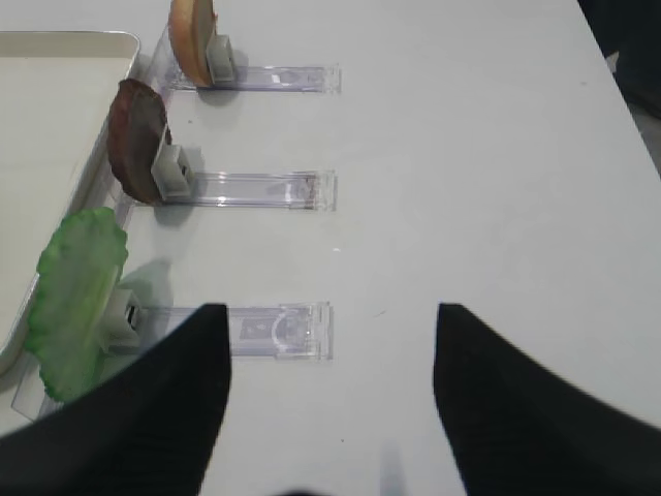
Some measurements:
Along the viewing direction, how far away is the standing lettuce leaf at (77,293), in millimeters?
281 millimeters
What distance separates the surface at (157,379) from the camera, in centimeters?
8.3 centimeters
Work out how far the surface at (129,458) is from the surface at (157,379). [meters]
0.018 meters
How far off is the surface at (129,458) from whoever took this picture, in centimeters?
6.6 centimeters
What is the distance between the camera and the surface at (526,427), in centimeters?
7.2 centimeters
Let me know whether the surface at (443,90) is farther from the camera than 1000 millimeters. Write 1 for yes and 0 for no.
0
